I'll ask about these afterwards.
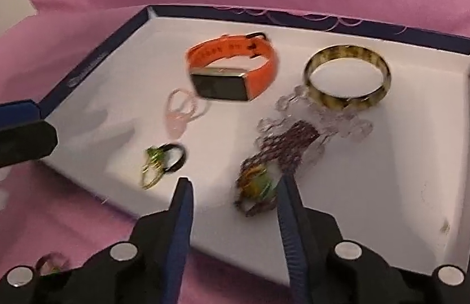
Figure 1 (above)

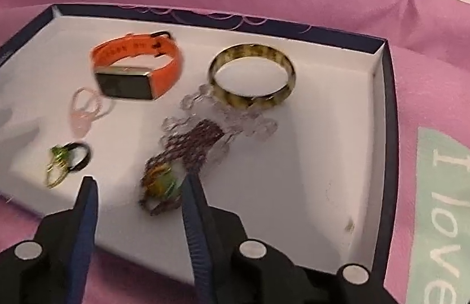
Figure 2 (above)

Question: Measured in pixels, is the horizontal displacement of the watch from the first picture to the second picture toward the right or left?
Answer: Left.

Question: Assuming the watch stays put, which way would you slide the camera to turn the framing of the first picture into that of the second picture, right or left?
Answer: Right.

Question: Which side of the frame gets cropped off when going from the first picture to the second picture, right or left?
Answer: Left.

